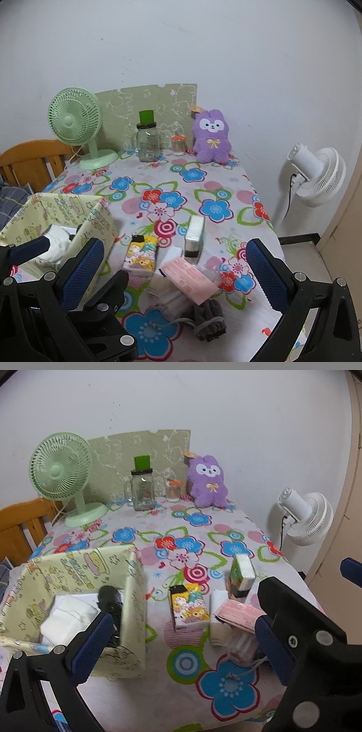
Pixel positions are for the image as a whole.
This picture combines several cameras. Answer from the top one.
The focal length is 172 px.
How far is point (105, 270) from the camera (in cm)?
26.3
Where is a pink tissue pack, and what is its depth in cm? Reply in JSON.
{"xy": [188, 278], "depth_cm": 22.2}
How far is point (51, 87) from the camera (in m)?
0.574
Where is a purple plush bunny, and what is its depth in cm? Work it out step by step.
Location: (211, 136)
Edge pixels: (193, 138), (228, 137)
Apparent span = sqrt((228 - 193)**2 + (138 - 137)**2) = 35 px
True span ~ 12.8 cm
Depth = focal length * true span / apparent span = 172 * 12.8 / 35 = 62.9 cm
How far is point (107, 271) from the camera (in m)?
0.261
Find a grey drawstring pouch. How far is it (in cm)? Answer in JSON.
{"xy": [211, 316], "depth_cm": 16.8}
